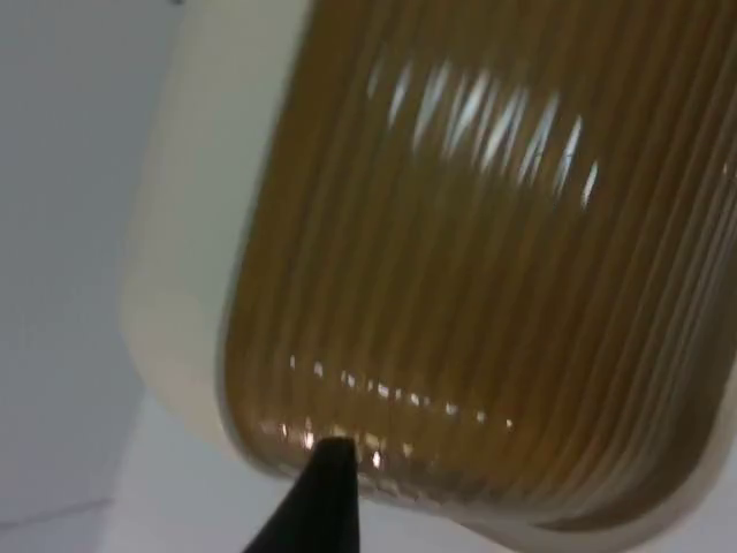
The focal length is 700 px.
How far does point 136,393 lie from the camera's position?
22.37 inches

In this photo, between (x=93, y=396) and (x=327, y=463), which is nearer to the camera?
(x=327, y=463)

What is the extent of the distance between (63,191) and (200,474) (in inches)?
9.91

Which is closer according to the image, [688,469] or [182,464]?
[688,469]

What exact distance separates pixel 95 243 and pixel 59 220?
3.3cm

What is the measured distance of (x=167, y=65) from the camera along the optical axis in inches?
18.88

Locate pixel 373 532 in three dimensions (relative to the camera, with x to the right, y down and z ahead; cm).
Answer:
(0.0, 16.3, 47.4)

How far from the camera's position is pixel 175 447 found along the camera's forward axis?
59.5cm

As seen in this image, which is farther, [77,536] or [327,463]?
[77,536]

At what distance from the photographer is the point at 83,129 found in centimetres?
44.9

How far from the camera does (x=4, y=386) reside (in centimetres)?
47.3

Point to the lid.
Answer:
[484, 265]

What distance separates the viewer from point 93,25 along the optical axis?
0.428m

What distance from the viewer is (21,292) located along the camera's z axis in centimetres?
45.8

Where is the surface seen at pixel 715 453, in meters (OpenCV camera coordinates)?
(0.169, 0.081, 0.353)

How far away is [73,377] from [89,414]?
0.039 meters

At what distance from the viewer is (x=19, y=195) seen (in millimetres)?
432

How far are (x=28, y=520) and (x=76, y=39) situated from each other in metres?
0.346
